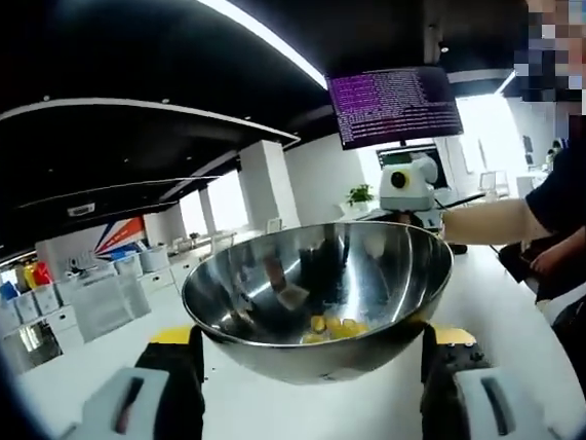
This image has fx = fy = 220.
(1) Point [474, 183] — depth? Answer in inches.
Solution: about 137.1 in
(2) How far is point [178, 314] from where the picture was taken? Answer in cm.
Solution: about 67.7 cm
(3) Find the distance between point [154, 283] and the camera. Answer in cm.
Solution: about 178.0 cm
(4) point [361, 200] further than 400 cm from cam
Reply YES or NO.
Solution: NO
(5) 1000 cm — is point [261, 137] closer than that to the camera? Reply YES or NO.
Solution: YES
